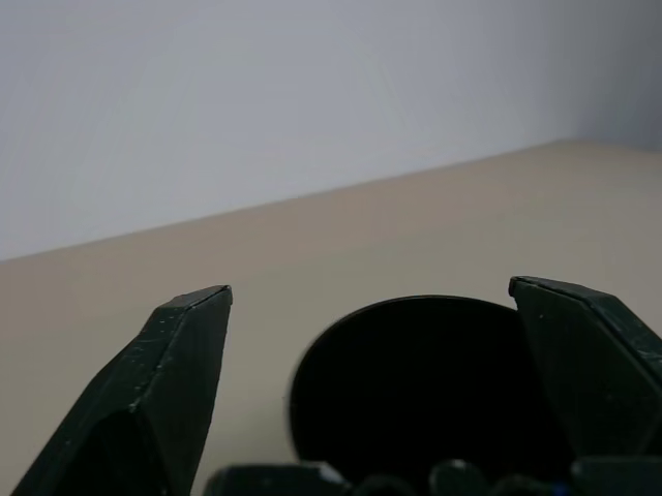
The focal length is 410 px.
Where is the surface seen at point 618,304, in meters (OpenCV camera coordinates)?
(0.052, 0.010, 0.073)

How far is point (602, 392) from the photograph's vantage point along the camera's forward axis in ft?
0.226

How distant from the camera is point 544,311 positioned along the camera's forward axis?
88 mm

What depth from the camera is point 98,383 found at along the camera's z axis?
6.1cm

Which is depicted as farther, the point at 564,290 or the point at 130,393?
the point at 564,290

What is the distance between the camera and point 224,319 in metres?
0.099

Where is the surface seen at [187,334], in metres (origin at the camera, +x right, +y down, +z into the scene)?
(-0.026, 0.015, 0.072)

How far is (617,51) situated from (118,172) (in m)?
0.920

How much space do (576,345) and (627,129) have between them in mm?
993

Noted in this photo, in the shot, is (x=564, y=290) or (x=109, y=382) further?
(x=564, y=290)

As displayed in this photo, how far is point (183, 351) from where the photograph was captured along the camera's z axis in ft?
0.231

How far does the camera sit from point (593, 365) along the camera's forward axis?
0.071m

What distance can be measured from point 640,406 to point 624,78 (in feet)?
3.261

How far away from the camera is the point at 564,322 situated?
3.16 inches

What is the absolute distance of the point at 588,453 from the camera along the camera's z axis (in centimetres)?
7.1

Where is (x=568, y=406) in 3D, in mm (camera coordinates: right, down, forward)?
(46, 31, 78)

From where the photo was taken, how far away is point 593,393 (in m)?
0.071

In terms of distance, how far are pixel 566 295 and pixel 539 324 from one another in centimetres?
1.2
